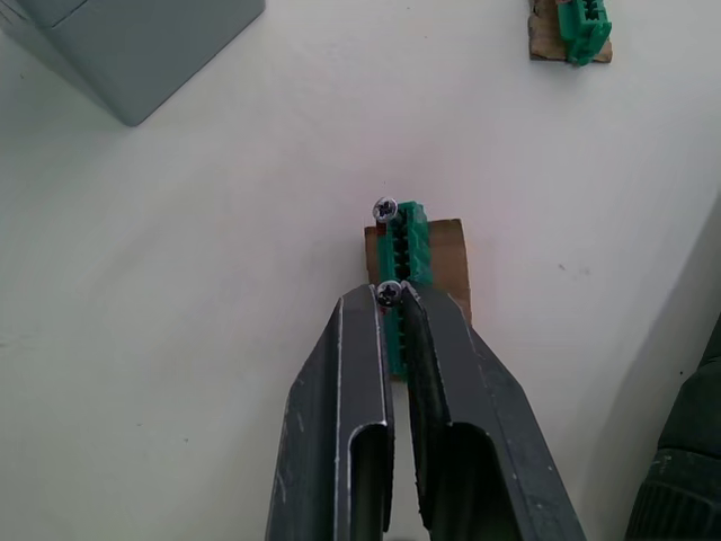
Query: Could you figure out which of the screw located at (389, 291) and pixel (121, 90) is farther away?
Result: Pixel (121, 90).
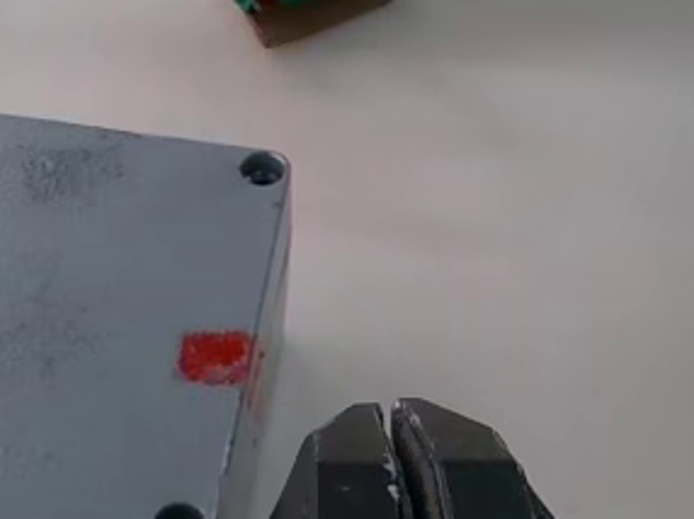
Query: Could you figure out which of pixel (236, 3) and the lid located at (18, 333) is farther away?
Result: Pixel (236, 3).
